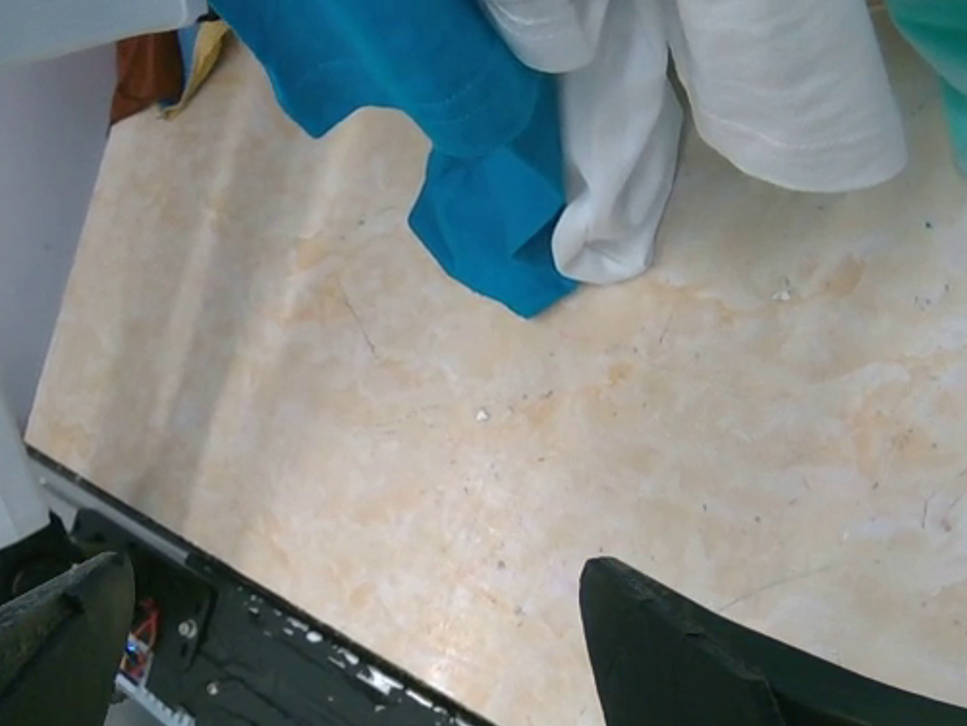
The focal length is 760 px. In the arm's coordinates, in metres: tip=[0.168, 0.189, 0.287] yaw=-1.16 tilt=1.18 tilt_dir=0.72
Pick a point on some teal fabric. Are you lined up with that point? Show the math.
Teal fabric: at (950, 31)
Where the gripper would land if lowered straight down: (705, 603)
Offset right in the picture ≈ 0.126 m
Offset up in the picture ≈ 0.235 m
Picture right, in the arm's axes = (cos(yaw), sin(yaw)) = (cos(-1.16), sin(-1.16)) = (0.399, -0.917)
Picture up, in the arm's axes = (-sin(yaw), cos(yaw)) = (0.917, 0.399)
Move = offset right * picture right + offset up * picture up = 0.126 * (0.399, -0.917) + 0.235 * (0.917, 0.399) = (0.266, -0.022) m
New position = tip + move = (0.168, 0.189) + (0.266, -0.022) = (0.434, 0.167) m
Distance to move = sqrt(0.266^2 + (-0.022)^2) = 0.267 m
Lined up (within 0.02 m)? 0.267 >= 0.02, so no
